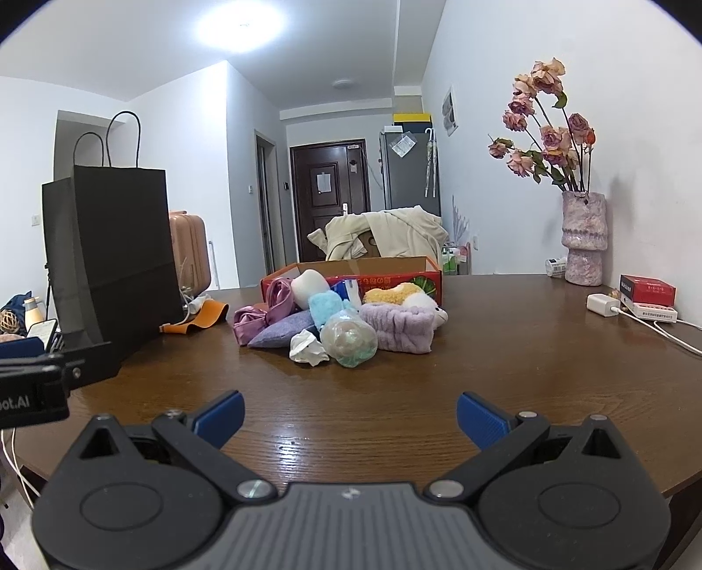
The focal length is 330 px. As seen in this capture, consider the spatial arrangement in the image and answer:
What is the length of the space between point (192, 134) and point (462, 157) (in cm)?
245.8

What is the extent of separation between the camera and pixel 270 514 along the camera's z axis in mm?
48

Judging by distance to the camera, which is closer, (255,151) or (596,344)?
(596,344)

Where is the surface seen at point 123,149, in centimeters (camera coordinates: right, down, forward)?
(-250.4, -183.8, 256.5)

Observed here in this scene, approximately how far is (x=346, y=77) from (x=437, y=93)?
1.421 metres

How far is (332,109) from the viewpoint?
4.023m

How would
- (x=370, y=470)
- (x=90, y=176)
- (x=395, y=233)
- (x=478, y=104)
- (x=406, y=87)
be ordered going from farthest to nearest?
(x=406, y=87) → (x=478, y=104) → (x=395, y=233) → (x=90, y=176) → (x=370, y=470)

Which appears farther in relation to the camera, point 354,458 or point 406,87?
point 406,87

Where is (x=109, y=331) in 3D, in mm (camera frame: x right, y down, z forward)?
(-377, 22, 404)

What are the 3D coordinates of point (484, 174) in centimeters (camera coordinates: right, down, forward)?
(74.4, -80.7, 162.1)

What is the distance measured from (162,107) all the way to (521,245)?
11.372 ft

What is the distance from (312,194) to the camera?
15.385ft

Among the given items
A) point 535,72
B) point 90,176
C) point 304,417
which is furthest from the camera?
point 535,72

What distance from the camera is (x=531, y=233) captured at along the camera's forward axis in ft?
3.714

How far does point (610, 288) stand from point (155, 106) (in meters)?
3.887

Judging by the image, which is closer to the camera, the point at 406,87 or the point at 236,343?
the point at 236,343

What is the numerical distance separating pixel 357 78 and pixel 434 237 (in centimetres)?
320.7

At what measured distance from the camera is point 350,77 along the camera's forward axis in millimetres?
3137

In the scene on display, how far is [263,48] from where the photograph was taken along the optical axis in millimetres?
2200

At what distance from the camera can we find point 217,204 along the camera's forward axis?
2.733m

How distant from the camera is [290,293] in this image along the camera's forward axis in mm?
455

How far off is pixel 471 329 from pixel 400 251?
0.905 metres

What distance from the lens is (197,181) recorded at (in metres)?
2.666
